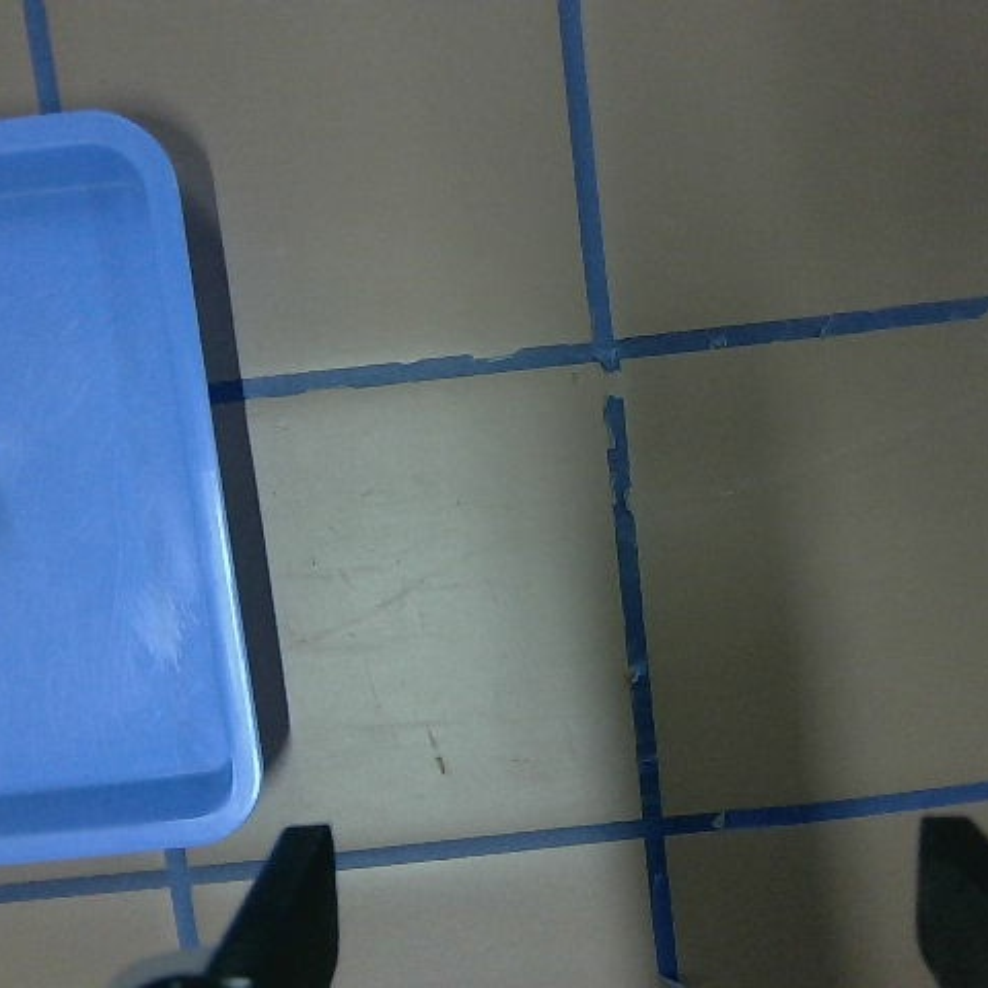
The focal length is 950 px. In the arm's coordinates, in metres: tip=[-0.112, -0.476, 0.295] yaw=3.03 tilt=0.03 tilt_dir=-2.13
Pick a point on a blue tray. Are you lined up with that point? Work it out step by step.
Blue tray: at (60, 597)
Spot straight below the gripper: (568, 563)
Offset right in the picture ≈ -0.244 m
Offset up in the picture ≈ -0.011 m
Picture right, in the arm's axes = (cos(yaw), sin(yaw)) = (cos(3.03), sin(3.03)) = (-0.994, 0.111)
Picture up, in the arm's axes = (-sin(yaw), cos(yaw)) = (-0.111, -0.994)
Move = offset right × picture right + offset up × picture up = -0.244 × (-0.994, 0.111) + (-0.011) × (-0.111, -0.994) = (0.244, -0.016) m
New position = tip + move = (-0.112, -0.476) + (0.244, -0.016) = (0.132, -0.492) m
Length of the move = √(0.244² + (-0.016)²) = 0.245 m
Lined up (within 0.02 m)? 0.245 ≥ 0.02, so no
